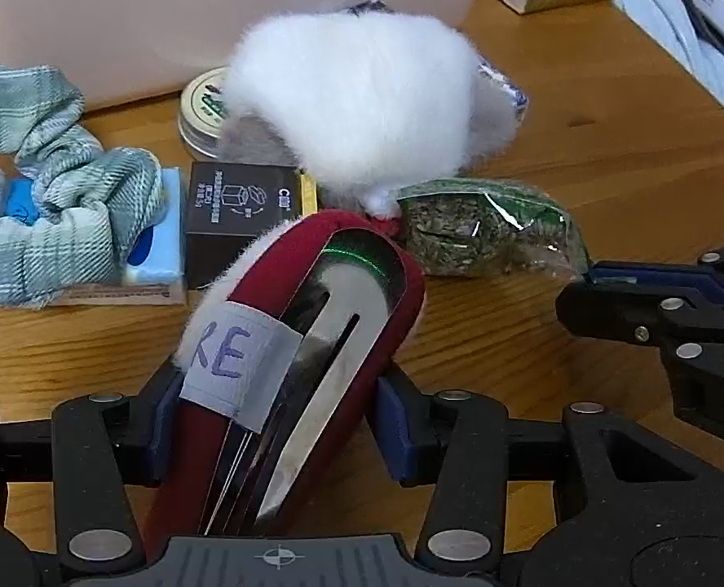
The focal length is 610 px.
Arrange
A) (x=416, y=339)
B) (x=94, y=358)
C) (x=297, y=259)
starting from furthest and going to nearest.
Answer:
1. (x=416, y=339)
2. (x=94, y=358)
3. (x=297, y=259)

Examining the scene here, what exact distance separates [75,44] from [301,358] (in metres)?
0.157

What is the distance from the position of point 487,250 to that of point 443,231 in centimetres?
1.6

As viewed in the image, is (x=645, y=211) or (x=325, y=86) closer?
(x=325, y=86)

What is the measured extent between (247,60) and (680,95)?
0.307 meters

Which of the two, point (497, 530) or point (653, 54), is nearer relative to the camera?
point (497, 530)

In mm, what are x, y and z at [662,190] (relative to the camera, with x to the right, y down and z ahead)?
(159, -49, 288)

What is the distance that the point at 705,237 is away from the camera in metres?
0.274

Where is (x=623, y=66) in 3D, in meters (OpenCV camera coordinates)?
(0.178, -0.144, 0.357)

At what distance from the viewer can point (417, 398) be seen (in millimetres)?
120

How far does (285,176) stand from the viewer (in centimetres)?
19.5

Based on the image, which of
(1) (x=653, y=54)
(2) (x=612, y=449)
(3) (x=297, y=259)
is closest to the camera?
(2) (x=612, y=449)

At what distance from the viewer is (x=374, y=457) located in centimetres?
18.2

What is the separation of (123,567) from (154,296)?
0.135 metres

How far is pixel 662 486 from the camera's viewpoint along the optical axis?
73 mm

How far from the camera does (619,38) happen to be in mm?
382

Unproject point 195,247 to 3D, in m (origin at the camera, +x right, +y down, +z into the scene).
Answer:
(-0.050, -0.014, 0.177)

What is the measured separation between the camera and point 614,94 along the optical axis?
0.332 metres

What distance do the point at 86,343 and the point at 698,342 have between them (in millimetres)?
183

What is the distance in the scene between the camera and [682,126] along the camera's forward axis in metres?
0.330

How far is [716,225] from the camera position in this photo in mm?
282

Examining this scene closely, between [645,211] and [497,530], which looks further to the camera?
[645,211]

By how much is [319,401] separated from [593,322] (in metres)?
0.110
